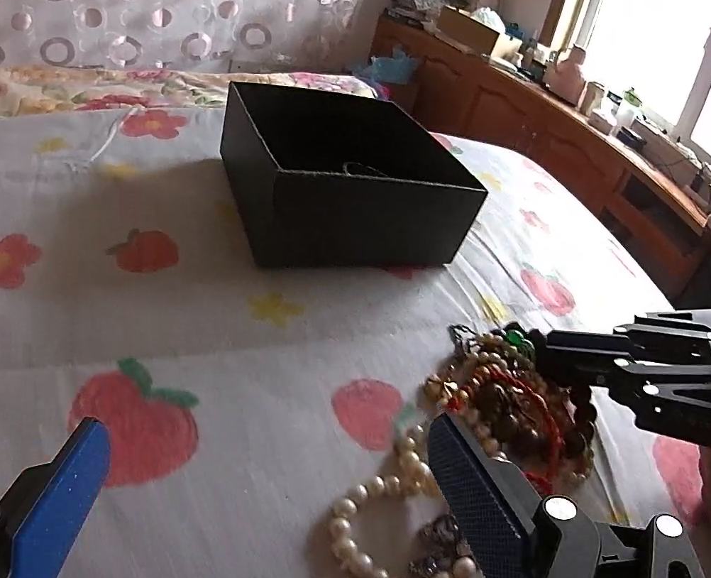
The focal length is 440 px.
* **the spot at pixel (429,11) camera distance (centimetres):** 179.9
* **lens-to-spot at pixel (304,176) distance (centimetres):** 18.5
* **greater camera distance (the spot at pixel (62,326), the spot at pixel (537,307)):** spot at pixel (537,307)
* **distance camera to the spot at pixel (494,92) (centimetres):** 154.8
* **the spot at pixel (534,438) range from camera (centimetres):** 17.8
* **the spot at pixel (187,532) camera distance (centimetres):** 11.6
